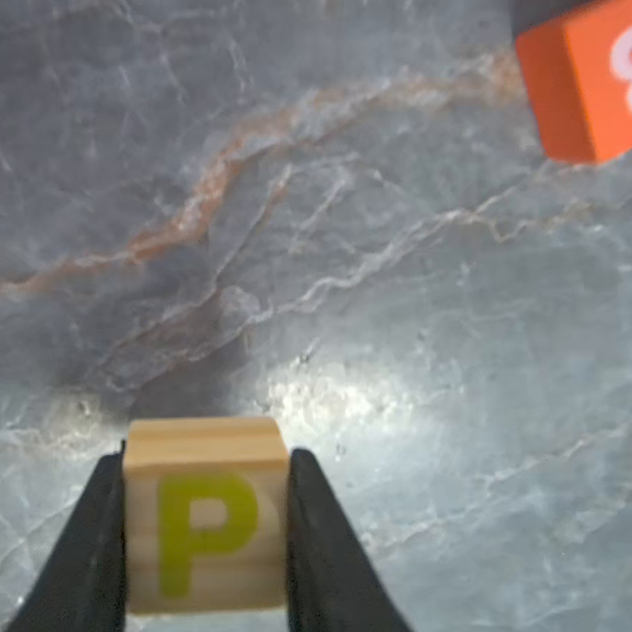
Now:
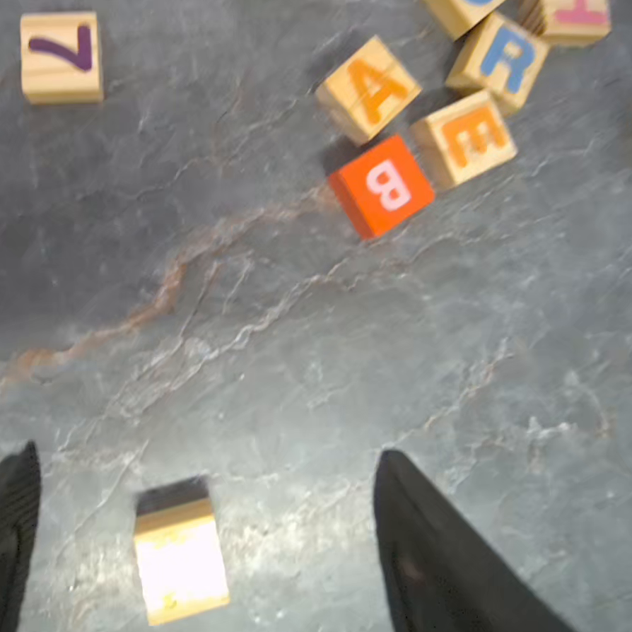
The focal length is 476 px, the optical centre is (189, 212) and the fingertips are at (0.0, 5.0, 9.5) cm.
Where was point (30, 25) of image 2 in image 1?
out of view
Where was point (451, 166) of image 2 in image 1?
out of view
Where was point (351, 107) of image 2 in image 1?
out of view
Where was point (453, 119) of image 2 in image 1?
out of view
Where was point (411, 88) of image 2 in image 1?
out of view
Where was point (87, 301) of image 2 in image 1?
[61, 206]
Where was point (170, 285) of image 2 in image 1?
[205, 196]
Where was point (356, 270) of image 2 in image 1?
[524, 210]
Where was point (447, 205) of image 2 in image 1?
out of view
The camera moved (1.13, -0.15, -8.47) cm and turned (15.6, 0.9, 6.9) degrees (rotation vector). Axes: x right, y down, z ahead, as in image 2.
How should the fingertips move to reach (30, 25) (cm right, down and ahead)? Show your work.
Same point in image 1: out of view, so can't triangulate
Estimated depth ≈ 18.6 cm
Right of the camera ≈ -6.2 cm
Down from the camera ≈ -6.8 cm
From the fingertips = (right, down, depth) - fingertips = (-6.2, -6.8, 18.6) - (0.0, 5.0, 9.5) = (-6.2, -11.8, 9.1) cm
Between the fingers? no
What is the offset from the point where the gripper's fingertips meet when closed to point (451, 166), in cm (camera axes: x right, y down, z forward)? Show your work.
Same point in image 1: out of view, so can't triangulate
Estimated depth ≈ 19.3 cm
Right of the camera = (x - centre x) * depth / focal length = (451 - 189) * 19.3 / 476 = 10.6 cm
Down from the camera = (y - centre y) * depth / focal length = (166 - 212) * 19.3 / 476 = -1.9 cm
From the fingertips = (right, down, depth) - fingertips = (10.6, -1.9, 19.3) - (0.0, 5.0, 9.5) = (10.6, -6.9, 9.8) cm
Between the fingers? no
